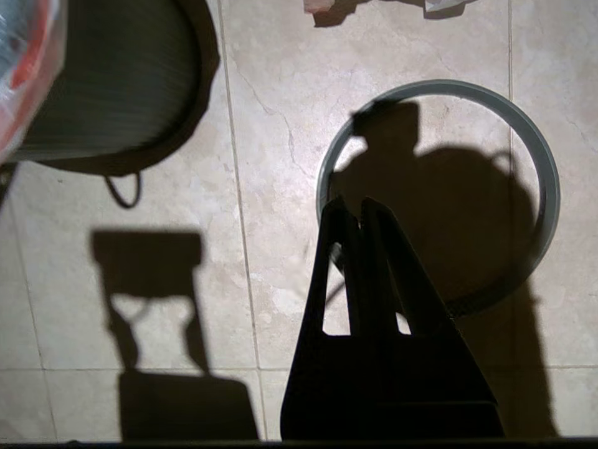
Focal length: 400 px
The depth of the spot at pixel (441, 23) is 0.41 metres.
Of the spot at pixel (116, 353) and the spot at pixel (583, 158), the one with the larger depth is the spot at pixel (116, 353).
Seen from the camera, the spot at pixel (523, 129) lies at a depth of 0.40 metres.
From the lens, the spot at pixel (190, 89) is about 0.45 metres away.
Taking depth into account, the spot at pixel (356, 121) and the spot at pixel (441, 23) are 0.13 metres apart.
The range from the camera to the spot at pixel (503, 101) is 0.39 metres.
